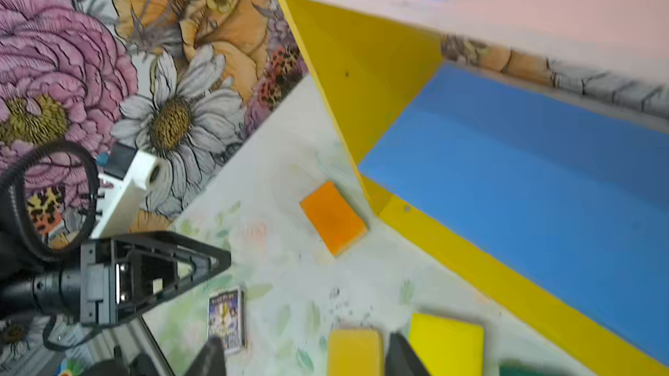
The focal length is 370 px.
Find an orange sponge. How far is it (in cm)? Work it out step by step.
Position in the image: (335, 219)
Endpoints: (312, 193), (351, 243)
Apparent span = sqrt((351 - 312)^2 + (243 - 193)^2) = 63 px
Real span ≈ 10.7 cm
Depth = focal length * real span / apparent span = 370 * 10.7 / 63 = 62.8 cm
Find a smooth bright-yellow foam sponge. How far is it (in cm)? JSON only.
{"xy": [444, 340], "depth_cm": 44.5}
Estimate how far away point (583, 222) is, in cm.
35.7
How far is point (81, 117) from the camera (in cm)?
62.2
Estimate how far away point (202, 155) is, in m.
0.813
